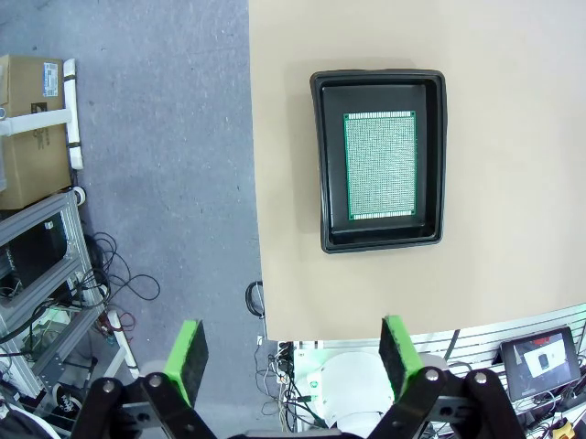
How long is the BCB, measured along its longest visible side? Answer: 12.0 cm
Now find how far the BCB at pixel x=380, y=165 is from the ESD tray at pixel x=324, y=165. Answer: 7.3 cm
What's the depth of the BCB in this frame? Answer: 35.2 cm
